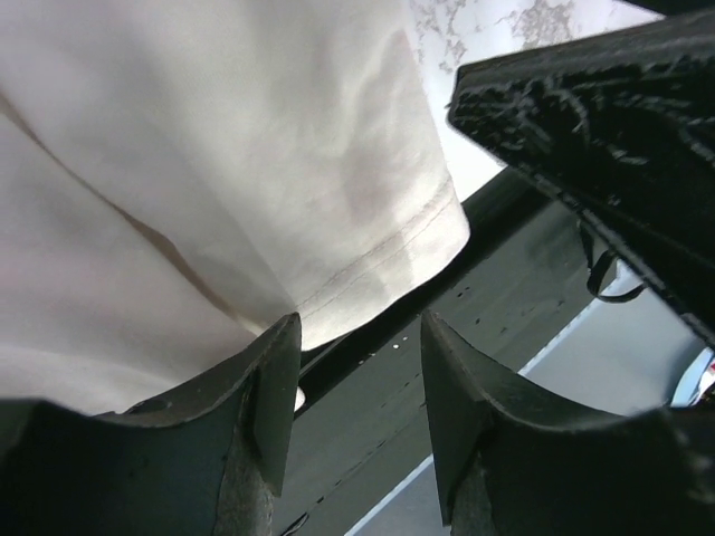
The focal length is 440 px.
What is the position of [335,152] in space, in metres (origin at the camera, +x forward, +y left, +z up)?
(0.137, 0.009, 0.037)

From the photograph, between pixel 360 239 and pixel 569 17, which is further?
pixel 569 17

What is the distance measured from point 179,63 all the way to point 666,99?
107mm

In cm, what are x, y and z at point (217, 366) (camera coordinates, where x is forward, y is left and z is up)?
(9.7, 3.3, -2.2)

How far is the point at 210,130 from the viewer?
0.404 feet

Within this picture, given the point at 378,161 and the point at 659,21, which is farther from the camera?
the point at 378,161

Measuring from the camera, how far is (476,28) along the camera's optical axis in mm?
154

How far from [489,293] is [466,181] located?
0.07 metres

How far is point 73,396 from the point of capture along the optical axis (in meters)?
0.14

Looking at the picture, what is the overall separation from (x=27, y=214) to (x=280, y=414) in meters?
0.08

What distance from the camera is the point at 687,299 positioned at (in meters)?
0.08

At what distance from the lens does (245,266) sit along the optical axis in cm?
14.7

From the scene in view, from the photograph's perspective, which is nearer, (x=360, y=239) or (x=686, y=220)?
(x=686, y=220)

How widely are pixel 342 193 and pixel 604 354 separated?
13.35 inches

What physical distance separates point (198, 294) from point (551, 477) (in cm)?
12.3

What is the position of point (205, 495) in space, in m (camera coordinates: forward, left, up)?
(0.062, 0.023, -0.032)

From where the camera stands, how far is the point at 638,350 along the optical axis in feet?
1.41

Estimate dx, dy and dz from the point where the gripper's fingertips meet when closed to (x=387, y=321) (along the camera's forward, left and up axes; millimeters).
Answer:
(57, -13, -5)

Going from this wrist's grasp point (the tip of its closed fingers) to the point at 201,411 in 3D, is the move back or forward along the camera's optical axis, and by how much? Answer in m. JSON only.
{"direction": "back", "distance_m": 0.079}

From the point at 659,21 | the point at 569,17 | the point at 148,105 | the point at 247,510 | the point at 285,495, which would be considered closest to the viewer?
the point at 659,21

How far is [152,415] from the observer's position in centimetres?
6.7

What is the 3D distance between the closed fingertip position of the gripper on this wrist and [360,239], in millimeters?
29

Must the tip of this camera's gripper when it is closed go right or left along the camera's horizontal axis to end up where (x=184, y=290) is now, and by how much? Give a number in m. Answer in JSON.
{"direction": "left", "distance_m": 0.056}

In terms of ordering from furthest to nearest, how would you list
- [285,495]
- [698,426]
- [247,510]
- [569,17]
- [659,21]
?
[285,495] → [569,17] → [247,510] → [659,21] → [698,426]

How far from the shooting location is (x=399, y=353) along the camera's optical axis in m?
0.21

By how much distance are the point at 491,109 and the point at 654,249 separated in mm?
39

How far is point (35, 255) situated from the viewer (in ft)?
0.38
